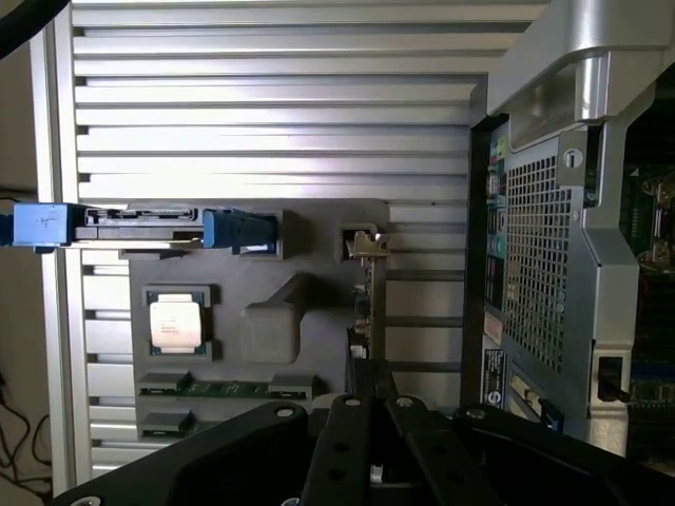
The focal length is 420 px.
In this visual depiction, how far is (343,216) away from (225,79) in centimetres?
15.1

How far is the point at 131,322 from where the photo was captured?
1.179 ft

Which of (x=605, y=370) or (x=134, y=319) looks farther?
(x=134, y=319)

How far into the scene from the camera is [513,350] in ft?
0.870

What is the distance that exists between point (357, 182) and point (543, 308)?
0.178 meters

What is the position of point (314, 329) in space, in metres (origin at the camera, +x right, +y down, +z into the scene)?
(-0.018, 0.060, 0.348)

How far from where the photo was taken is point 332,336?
34.8 cm

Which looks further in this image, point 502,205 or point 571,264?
point 502,205

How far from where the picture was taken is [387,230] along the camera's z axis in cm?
34.6

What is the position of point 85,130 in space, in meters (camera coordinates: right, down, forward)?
(-0.217, -0.110, 0.355)

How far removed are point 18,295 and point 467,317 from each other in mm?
1483

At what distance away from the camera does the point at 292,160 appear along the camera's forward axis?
34.5cm

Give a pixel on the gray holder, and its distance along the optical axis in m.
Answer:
(270,333), 0.205 m

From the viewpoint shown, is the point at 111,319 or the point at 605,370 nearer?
the point at 605,370

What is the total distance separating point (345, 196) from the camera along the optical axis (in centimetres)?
34.4

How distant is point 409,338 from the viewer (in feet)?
1.156

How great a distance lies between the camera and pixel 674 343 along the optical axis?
319 mm

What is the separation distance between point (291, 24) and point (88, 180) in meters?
0.219
